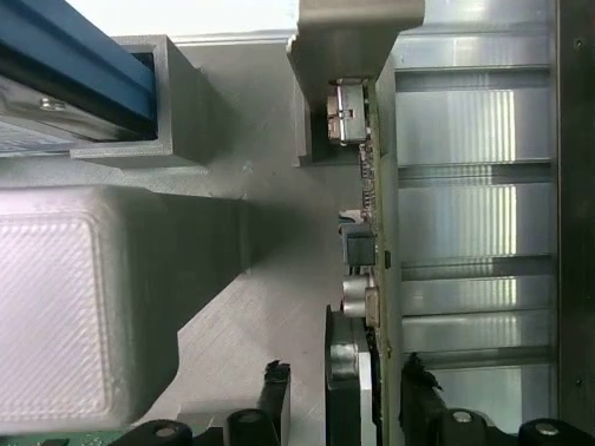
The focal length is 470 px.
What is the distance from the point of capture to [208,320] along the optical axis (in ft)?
0.64

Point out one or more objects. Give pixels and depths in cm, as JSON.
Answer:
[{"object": "gpu", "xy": [350, 410], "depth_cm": 11.5}]

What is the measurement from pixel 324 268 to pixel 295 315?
23mm

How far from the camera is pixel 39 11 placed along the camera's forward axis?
9.4 centimetres

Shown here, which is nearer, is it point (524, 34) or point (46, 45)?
point (46, 45)

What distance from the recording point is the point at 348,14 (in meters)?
0.07

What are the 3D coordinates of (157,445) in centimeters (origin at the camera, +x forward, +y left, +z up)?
(9.2, 2.8, -4.4)

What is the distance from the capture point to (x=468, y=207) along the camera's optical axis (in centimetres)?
19.3

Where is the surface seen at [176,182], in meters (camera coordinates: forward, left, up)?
(0.191, 0.049, 0.016)

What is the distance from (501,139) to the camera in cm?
19.1

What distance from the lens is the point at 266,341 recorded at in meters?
0.19

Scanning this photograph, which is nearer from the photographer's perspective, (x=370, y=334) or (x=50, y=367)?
(x=50, y=367)

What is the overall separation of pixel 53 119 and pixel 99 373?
9.1 centimetres

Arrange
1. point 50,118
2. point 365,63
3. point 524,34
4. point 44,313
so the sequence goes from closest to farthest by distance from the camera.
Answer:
point 44,313 < point 365,63 < point 50,118 < point 524,34

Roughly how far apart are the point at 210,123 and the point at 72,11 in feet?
0.28

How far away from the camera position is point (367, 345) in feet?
0.39

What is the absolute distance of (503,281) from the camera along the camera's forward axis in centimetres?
19.3

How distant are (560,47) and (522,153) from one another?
4.2cm
